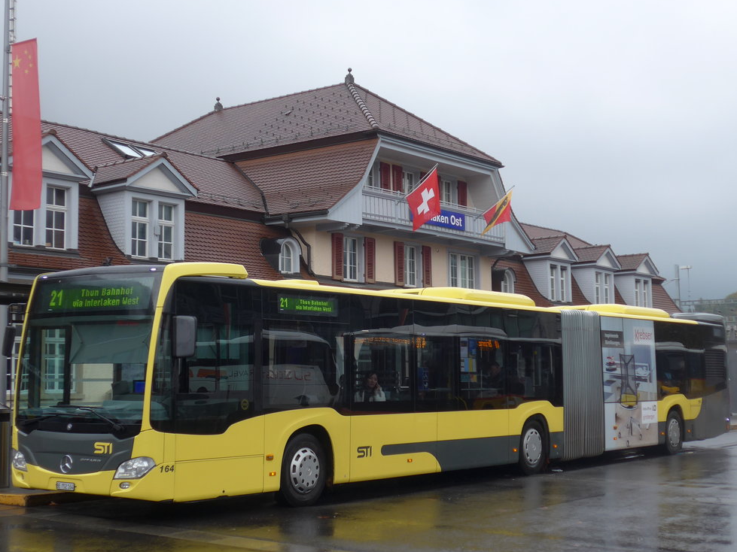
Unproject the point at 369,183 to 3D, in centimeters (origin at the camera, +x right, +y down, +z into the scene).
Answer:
(2, -309, 3359)

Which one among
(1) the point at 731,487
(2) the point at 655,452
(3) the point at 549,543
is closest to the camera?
(3) the point at 549,543

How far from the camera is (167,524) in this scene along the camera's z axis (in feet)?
39.3

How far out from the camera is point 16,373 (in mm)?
12589

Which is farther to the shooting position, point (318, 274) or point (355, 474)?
point (318, 274)

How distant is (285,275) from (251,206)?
2377 millimetres

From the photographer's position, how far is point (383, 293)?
1514 centimetres

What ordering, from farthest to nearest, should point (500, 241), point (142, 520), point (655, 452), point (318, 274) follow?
point (500, 241)
point (318, 274)
point (655, 452)
point (142, 520)

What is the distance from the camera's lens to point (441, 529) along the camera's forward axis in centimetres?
1144

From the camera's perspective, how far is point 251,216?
3009 cm

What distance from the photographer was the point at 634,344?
21.6m

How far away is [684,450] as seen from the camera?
23855mm

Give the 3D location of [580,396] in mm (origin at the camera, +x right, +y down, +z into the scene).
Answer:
(4074, 2328, 19569)

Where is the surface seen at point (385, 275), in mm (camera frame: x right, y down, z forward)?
(550, -13, 33703)

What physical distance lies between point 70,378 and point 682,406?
15.4 m

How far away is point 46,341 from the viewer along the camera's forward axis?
12.4 meters

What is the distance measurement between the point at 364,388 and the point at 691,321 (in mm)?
12105

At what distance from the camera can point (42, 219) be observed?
2359cm

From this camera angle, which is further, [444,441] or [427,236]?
[427,236]

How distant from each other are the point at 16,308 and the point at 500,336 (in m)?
8.12

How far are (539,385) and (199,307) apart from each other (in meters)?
8.32

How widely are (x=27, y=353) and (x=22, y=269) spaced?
10272mm

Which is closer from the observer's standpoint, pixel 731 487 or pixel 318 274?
pixel 731 487
